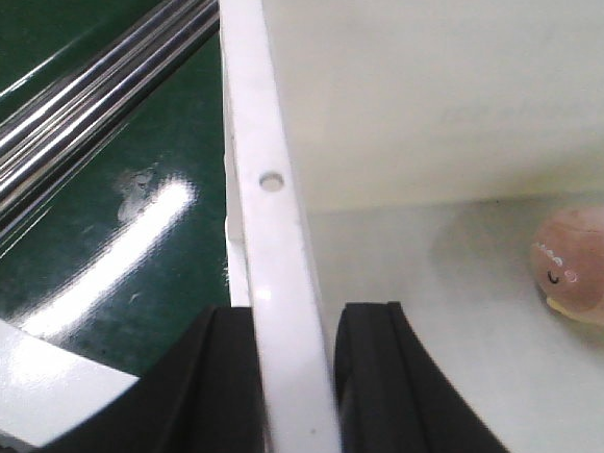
At what distance from the camera does pixel column 247, row 64 appear?
1: 7.9 in
2: 5.1 in

2

Need to know the nearer one: pixel column 548, row 345 or pixel column 394, row 60.
1: pixel column 394, row 60
2: pixel column 548, row 345

1

quick q: pixel column 372, row 336 farther from cam than pixel column 473, row 167?
1: No
2: Yes

1

